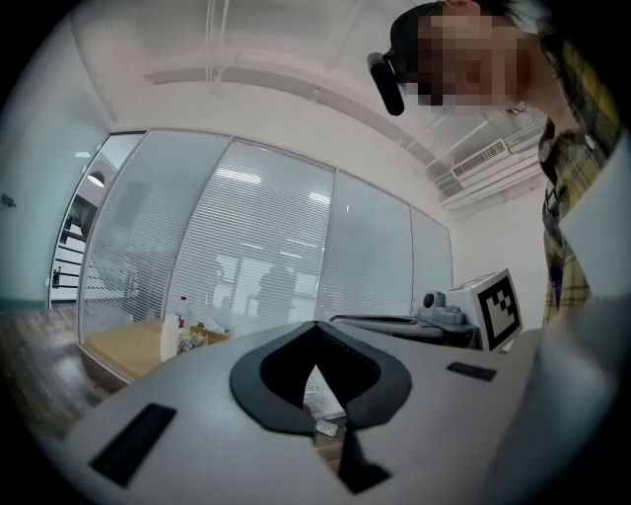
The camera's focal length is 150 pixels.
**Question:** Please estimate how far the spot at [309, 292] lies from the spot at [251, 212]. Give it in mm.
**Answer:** Roughly 734 mm

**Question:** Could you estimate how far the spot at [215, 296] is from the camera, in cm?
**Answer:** Roughly 85.3 cm

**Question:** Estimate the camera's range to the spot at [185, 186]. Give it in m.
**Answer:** Roughly 0.913 m

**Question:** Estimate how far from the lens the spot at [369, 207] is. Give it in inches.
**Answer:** Roughly 55.3 in

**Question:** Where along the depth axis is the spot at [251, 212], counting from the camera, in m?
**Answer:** Roughly 1.055 m

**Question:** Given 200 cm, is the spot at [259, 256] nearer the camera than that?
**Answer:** Yes

